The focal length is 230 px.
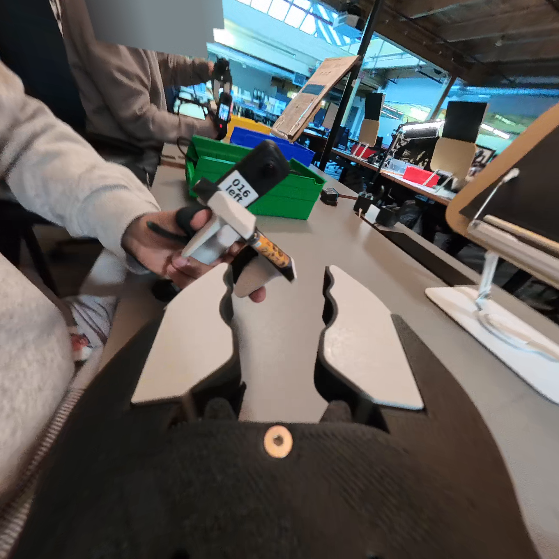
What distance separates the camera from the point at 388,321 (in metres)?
0.089

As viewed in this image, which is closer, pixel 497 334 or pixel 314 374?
pixel 314 374

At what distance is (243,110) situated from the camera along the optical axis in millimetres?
4979

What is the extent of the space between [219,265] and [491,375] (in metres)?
0.379

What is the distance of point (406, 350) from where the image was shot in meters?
0.078

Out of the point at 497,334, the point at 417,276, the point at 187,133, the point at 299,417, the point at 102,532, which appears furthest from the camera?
the point at 187,133

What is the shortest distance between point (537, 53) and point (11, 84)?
7.891 meters

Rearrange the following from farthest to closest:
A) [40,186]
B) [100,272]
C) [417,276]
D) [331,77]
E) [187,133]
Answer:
[331,77], [187,133], [100,272], [417,276], [40,186]

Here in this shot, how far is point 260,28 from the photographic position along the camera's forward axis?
490.9 cm

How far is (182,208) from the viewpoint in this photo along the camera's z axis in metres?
0.199

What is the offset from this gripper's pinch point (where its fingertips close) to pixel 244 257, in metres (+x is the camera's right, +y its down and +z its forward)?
(-0.035, -0.015, 0.090)

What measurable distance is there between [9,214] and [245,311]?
318 mm

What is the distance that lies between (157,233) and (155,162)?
0.860 meters

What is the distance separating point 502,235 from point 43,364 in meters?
0.542

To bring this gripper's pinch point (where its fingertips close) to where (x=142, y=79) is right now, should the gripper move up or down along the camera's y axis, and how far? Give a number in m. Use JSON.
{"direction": "up", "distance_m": 0.652}

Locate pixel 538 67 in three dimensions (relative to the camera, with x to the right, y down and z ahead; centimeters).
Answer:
(532.3, -435.5, 481.5)

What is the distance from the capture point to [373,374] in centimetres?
6.9

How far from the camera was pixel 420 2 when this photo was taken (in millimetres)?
4516

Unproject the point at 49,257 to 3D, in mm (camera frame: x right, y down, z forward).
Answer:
(-1169, -110, 1192)

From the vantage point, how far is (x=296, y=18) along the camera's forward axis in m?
4.904

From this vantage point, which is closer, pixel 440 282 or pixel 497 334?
pixel 497 334

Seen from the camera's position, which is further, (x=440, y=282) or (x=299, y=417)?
(x=440, y=282)

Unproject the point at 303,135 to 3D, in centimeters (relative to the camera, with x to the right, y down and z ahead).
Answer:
(41.0, -245.8, 400.3)

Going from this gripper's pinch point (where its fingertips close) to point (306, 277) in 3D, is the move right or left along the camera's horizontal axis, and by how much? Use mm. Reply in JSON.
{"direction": "right", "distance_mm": 44}

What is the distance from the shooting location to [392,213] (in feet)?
2.280

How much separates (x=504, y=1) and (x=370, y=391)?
7.116m

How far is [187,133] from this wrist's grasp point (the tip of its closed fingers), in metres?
1.003
